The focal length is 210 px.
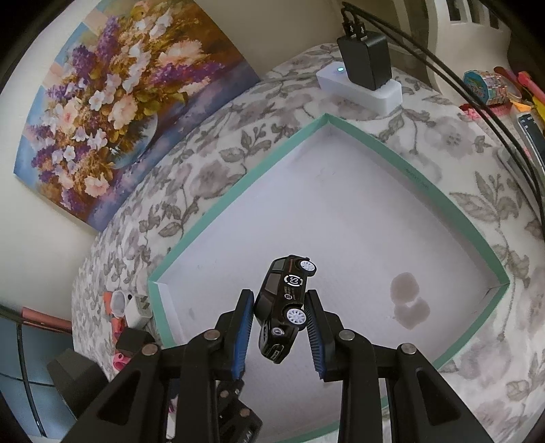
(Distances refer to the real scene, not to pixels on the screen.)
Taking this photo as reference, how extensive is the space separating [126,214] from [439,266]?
554 millimetres

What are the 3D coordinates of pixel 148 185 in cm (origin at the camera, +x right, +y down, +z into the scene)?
(-27.1, -11.5, 37.4)

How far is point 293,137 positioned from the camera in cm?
20.8

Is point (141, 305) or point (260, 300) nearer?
point (260, 300)

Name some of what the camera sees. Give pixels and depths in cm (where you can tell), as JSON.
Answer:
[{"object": "black charger", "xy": [364, 64]}, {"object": "black toy car", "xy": [284, 303], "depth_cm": 10.6}, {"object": "flower painting", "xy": [119, 102]}]

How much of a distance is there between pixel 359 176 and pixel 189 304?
23.0 centimetres

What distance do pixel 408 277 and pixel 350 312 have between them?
5.4cm

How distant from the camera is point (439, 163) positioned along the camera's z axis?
147mm

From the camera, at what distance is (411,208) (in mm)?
150

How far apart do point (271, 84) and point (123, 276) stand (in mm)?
451

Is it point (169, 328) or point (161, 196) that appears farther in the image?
point (161, 196)

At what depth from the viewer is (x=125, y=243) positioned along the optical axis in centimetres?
35.3

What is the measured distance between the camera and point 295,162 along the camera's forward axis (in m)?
0.21

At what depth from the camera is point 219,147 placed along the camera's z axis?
0.949 ft

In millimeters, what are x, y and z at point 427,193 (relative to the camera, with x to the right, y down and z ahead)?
(127, -39, 140)

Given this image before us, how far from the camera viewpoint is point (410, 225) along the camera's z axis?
0.15 meters

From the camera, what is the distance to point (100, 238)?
46.1 centimetres

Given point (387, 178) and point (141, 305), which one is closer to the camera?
point (387, 178)
